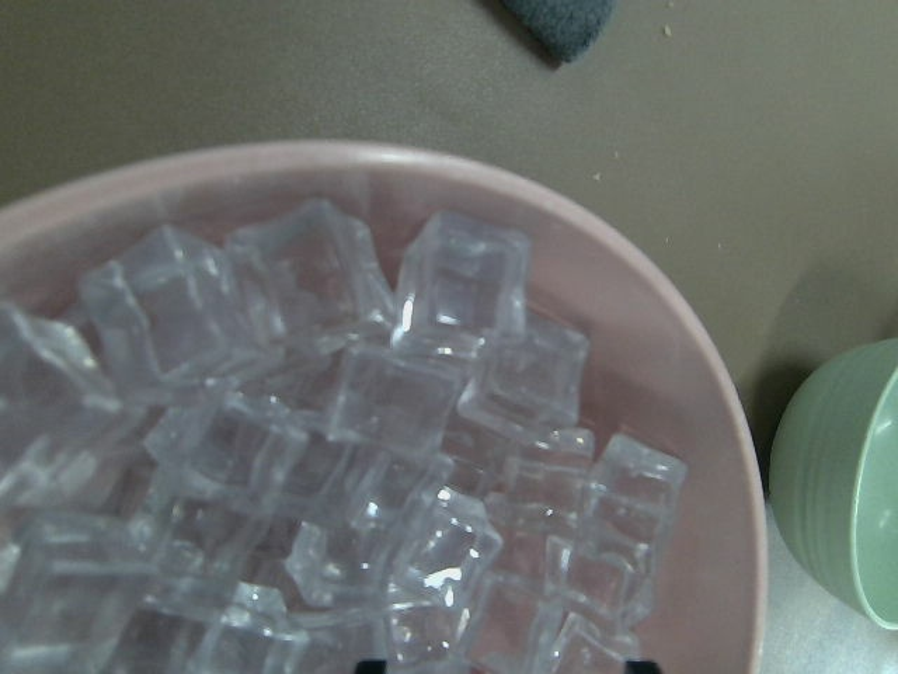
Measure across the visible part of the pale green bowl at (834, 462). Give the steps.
Actual size ≈ 10.4 cm
Edges: (834, 358), (834, 594)
Size in the image = 594 - 358 = 236 px
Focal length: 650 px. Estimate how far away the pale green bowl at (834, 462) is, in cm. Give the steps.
Distance from the camera = focal length · actual size / size in the image = 650 · 10.4 / 236 = 28.6 cm
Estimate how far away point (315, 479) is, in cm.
13.7
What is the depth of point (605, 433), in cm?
16.9
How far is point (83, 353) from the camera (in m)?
0.12
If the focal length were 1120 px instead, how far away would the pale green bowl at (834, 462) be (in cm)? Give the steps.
Distance from the camera = focal length · actual size / size in the image = 1120 · 10.4 / 236 = 49.4 cm
